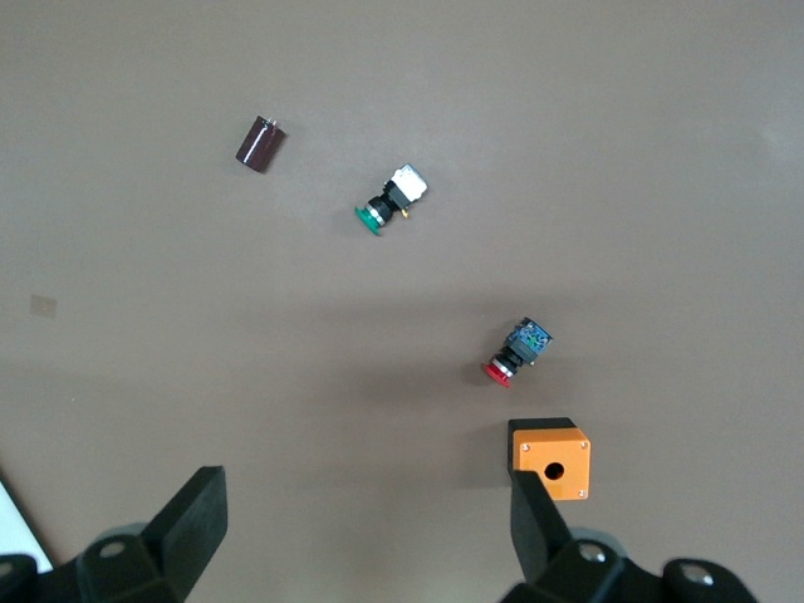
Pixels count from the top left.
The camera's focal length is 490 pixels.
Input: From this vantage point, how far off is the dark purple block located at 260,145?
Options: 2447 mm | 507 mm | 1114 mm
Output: 507 mm
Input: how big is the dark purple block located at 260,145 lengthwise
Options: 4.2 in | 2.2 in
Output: 2.2 in
